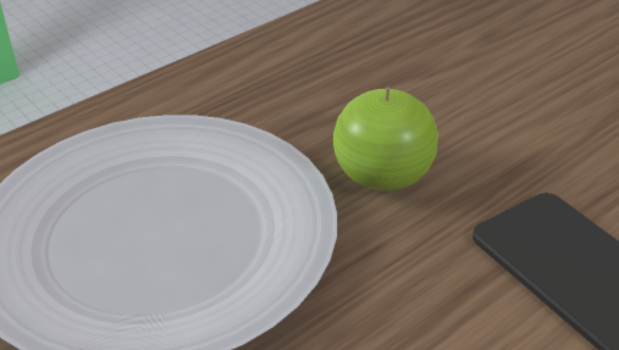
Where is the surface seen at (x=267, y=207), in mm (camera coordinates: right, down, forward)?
(-29, 23, 618)

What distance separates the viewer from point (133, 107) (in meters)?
0.727

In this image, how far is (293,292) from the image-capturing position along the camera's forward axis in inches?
21.49

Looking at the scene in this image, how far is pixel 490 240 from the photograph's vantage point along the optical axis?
0.586 metres

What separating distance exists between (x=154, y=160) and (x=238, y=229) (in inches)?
4.01

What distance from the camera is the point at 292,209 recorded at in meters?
0.610

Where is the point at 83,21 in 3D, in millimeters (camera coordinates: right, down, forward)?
(-697, -474, 2678)

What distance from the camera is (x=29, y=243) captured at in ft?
1.944

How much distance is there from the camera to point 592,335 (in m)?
0.525

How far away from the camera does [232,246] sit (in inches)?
23.31

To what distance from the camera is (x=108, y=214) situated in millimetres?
620

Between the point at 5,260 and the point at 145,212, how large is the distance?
0.100 meters

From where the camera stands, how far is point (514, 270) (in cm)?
56.7

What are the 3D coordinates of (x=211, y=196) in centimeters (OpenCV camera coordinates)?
(-7.1, 1.6, 63.2)
